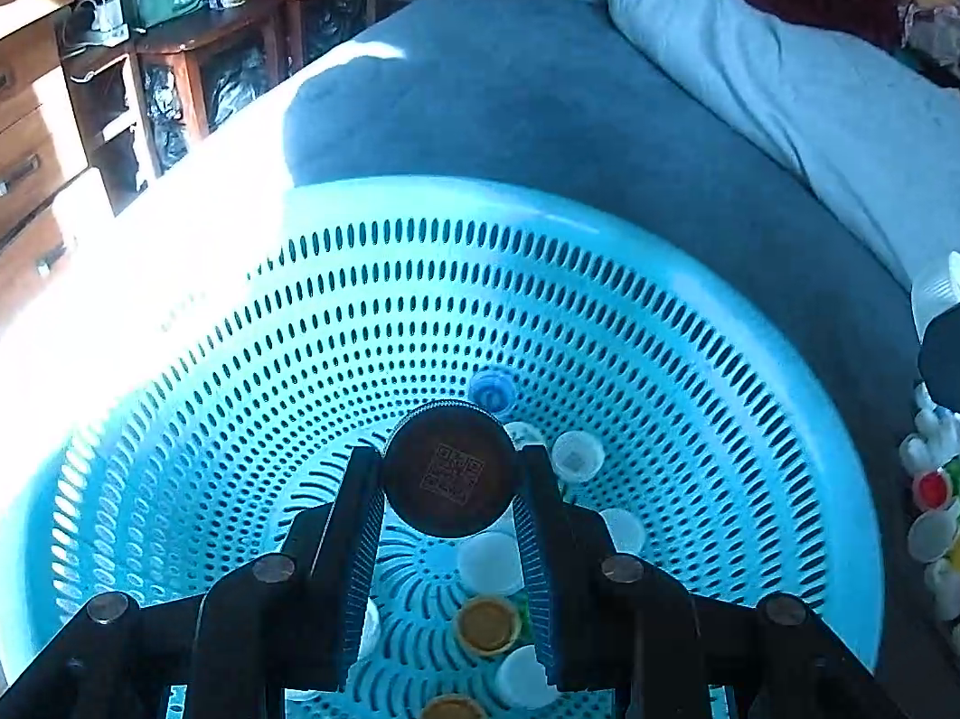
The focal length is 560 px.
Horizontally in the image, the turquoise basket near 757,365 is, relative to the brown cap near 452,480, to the right.
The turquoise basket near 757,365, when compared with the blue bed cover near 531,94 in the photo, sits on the right.
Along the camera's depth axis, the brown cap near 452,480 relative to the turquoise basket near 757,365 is closer.
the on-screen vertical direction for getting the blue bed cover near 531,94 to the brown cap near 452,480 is down
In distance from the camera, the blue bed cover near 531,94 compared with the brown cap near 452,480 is farther.
